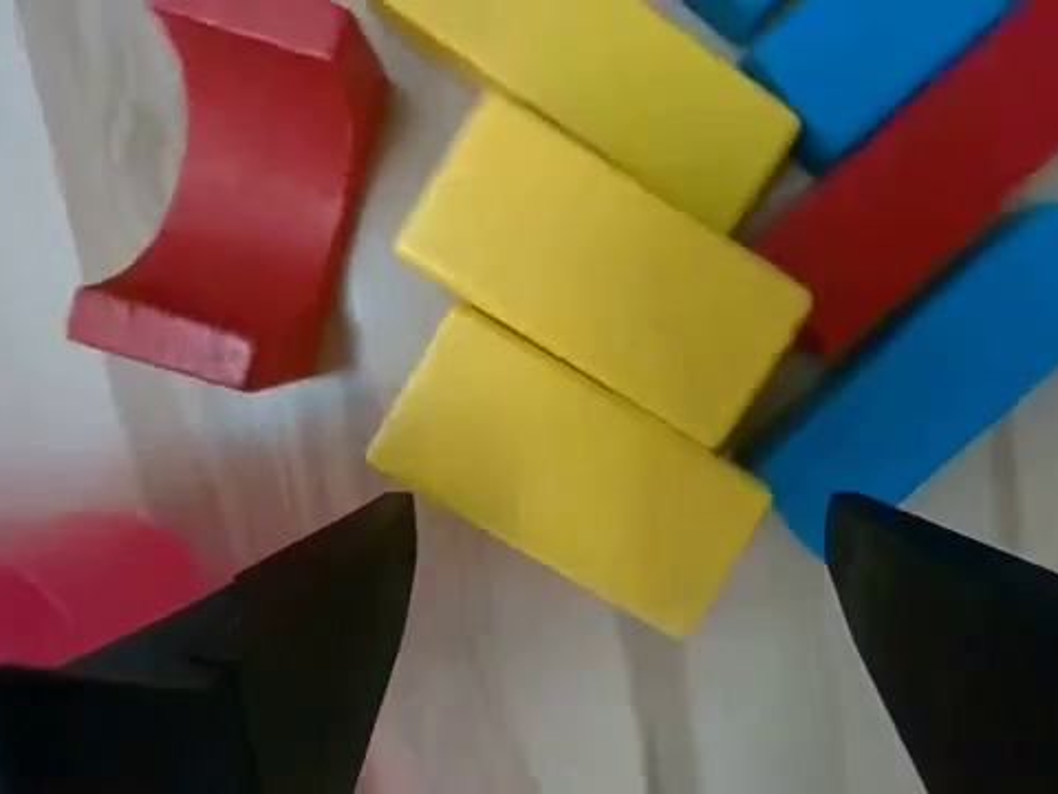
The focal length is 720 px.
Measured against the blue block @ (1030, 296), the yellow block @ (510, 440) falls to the left in the image.
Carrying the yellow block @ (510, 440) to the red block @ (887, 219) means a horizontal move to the right in the frame.
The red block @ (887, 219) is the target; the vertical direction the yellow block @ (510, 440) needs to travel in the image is up.
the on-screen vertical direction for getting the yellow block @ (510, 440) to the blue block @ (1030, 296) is up
